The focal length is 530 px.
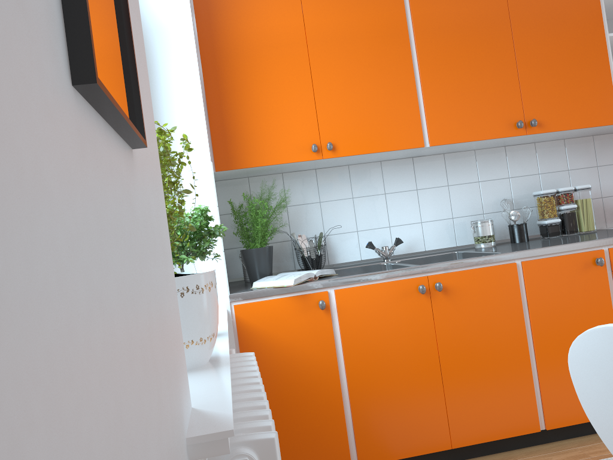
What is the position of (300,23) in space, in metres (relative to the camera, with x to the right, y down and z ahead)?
(0.05, -0.97, 2.57)

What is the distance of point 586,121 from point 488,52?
630mm

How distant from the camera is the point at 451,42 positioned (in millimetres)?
2670

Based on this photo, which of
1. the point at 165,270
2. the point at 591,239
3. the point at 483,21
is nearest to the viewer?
the point at 165,270

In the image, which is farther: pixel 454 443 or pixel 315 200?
pixel 315 200

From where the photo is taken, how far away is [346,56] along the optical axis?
2.60 m

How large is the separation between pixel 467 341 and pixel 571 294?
1.73ft

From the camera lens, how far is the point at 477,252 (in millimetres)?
2608

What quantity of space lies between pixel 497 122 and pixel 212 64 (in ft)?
4.76

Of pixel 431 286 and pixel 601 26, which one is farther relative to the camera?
pixel 601 26

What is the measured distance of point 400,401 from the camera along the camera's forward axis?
225cm

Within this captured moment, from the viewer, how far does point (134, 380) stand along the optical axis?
0.44m

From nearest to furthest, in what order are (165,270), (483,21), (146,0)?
(165,270) → (146,0) → (483,21)

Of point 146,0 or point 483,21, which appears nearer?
point 146,0

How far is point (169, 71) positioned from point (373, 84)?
3.30ft

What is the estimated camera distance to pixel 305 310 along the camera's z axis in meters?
2.21

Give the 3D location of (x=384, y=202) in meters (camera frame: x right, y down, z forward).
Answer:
(0.53, -0.12, 2.97)

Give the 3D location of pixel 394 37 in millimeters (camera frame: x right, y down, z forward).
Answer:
(514, -926, 2633)

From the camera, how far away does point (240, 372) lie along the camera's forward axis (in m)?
1.43

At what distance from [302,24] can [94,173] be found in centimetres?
238

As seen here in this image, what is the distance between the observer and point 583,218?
289 centimetres

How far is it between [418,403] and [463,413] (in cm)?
21

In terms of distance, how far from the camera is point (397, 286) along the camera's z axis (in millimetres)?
2265
